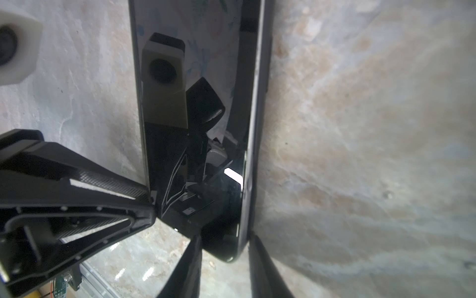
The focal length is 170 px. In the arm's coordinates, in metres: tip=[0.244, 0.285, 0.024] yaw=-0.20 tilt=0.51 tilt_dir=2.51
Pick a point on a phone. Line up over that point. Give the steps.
Phone: at (202, 42)
Where the gripper would land: (226, 240)
Gap right in the image ≈ -0.013 m
Gap up in the image ≈ 0.097 m
Image right, in the arm's axes = (cos(yaw), sin(yaw)) = (cos(-0.20), sin(-0.20)) = (0.980, -0.199)
Image up, in the arm's axes = (-sin(yaw), cos(yaw)) = (0.199, 0.980)
Move = gap right × image right + gap up × image up = -0.013 × (0.980, -0.199) + 0.097 × (0.199, 0.980) = (0.007, 0.098) m
Goal = tip + move = (0.244, 0.285) + (0.007, 0.098) = (0.251, 0.383) m
Length of the move = √(0.007² + 0.098²) = 0.098 m
Lined up to begin with (within 0.02 m)? 0.098 ≥ 0.02, so no
